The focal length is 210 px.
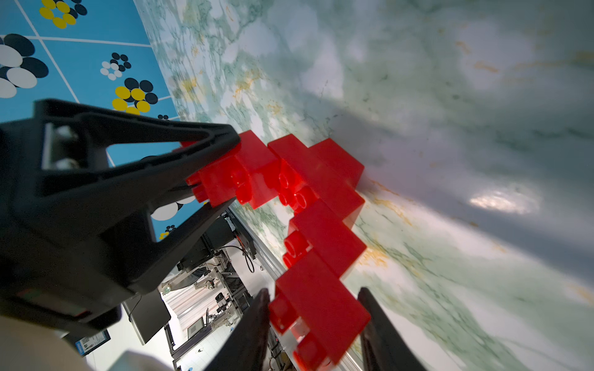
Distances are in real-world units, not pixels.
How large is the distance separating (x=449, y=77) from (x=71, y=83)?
2.290 feet

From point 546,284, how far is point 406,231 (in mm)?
53

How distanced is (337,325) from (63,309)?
0.118 m

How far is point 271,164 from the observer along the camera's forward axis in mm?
118

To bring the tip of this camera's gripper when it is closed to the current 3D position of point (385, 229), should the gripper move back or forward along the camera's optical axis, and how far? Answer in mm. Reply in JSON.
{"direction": "forward", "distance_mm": 34}

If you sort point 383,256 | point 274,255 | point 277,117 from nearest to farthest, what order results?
point 383,256 < point 277,117 < point 274,255

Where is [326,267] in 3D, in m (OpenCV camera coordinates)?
(0.007, 0.031, 0.081)

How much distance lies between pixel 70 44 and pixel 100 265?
603mm

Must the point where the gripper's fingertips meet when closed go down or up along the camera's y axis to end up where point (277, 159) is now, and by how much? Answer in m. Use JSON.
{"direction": "up", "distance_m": 0.063}

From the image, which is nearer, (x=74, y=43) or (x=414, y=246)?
(x=414, y=246)

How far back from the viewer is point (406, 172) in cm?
10.4

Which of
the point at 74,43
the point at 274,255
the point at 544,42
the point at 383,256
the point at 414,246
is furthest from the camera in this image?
the point at 74,43

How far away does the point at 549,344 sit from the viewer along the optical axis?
8.6 centimetres

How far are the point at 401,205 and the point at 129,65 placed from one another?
66.6 cm

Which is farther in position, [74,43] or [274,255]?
[74,43]

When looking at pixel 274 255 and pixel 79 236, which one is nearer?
pixel 79 236

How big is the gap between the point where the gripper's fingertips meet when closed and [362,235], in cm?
6.7

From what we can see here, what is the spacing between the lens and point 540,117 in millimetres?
64

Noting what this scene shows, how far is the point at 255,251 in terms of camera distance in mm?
445

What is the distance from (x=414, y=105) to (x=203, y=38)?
231 millimetres

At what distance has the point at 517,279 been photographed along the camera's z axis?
3.36 inches

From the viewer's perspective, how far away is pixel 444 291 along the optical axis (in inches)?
4.51

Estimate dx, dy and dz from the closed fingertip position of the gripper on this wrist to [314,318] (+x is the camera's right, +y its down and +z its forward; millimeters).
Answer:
(1, -8, -26)

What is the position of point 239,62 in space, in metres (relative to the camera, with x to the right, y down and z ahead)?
(-0.060, -0.097, 0.180)

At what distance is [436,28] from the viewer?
0.242 feet

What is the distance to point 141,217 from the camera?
0.106 metres

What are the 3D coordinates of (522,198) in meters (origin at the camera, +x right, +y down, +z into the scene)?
(0.077, 0.006, 0.074)
